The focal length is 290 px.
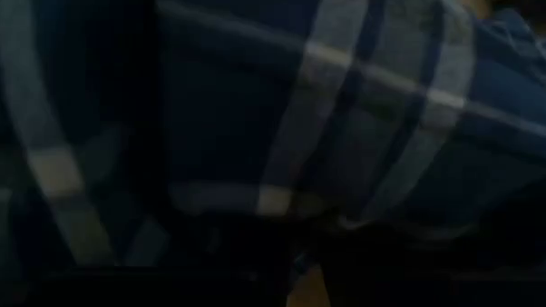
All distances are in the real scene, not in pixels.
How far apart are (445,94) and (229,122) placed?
0.153 feet

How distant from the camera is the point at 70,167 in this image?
2.53 inches

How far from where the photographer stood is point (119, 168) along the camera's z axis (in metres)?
0.068

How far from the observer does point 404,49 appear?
0.205ft

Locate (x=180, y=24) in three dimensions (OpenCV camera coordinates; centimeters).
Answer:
(-1.7, -2.4, 5.5)

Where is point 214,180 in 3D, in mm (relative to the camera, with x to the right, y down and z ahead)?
(-14, 6, 70)

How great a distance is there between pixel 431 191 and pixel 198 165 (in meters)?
0.055

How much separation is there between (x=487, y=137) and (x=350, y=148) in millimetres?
30

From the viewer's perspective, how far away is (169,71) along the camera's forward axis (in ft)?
0.193

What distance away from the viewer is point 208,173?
0.069m

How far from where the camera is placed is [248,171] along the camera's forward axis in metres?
0.070

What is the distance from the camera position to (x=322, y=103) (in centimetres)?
6.3

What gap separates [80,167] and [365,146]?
0.064 m

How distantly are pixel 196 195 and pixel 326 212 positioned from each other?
0.033m

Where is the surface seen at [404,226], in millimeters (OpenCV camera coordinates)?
(33, 18, 74)

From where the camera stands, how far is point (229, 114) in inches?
2.48

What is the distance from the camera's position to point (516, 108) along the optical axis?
0.215 feet

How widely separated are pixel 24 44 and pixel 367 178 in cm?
7.5
